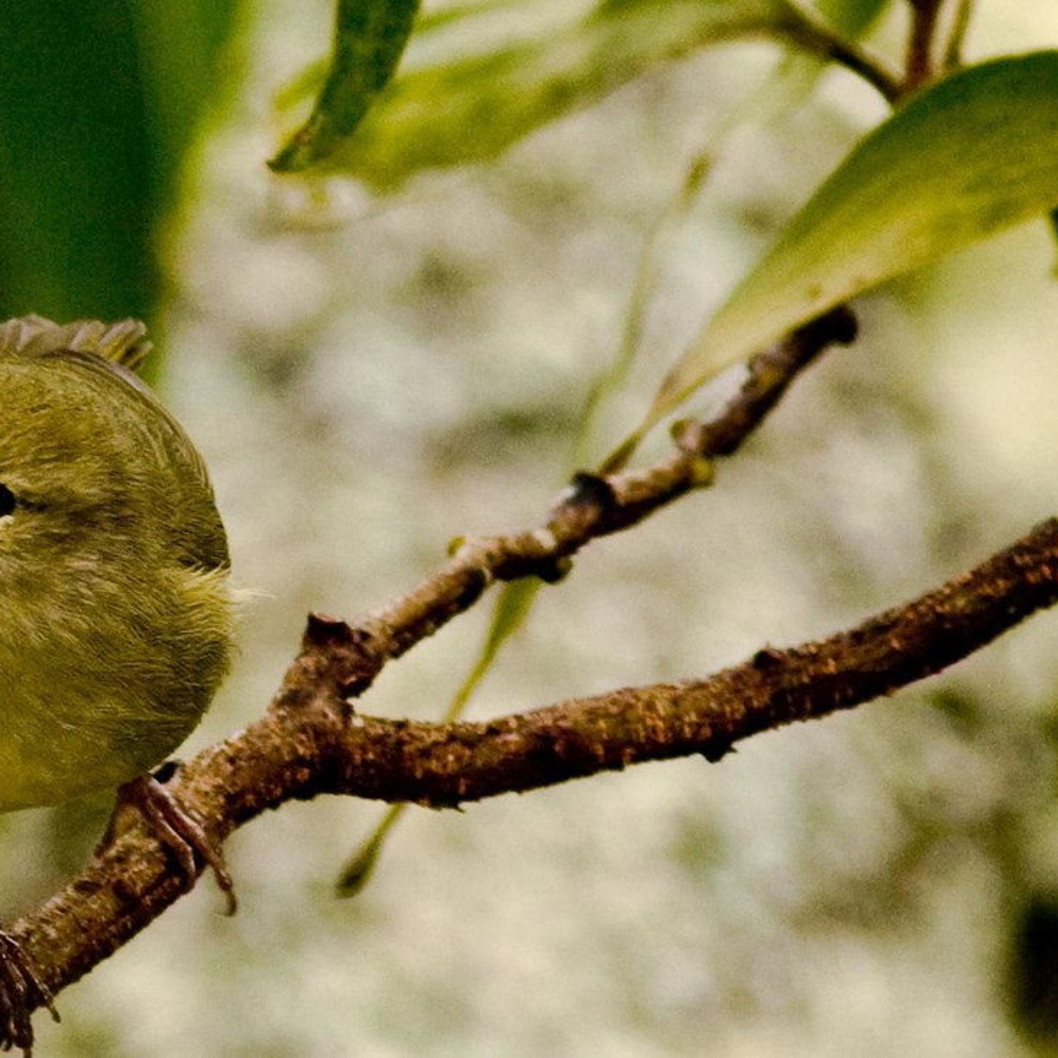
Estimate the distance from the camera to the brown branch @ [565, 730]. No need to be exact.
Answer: Around 11 inches
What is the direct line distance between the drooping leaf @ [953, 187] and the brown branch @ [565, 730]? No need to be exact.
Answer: Around 3 inches
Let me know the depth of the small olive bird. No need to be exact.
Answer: Around 12 inches
